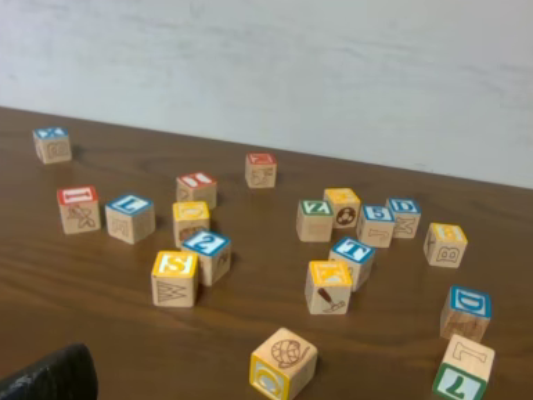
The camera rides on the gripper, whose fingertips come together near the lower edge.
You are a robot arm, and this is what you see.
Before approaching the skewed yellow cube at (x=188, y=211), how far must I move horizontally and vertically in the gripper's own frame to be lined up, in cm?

left: 11.5 cm and down: 8.5 cm

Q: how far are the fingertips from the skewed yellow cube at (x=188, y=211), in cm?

approx 32.4 cm

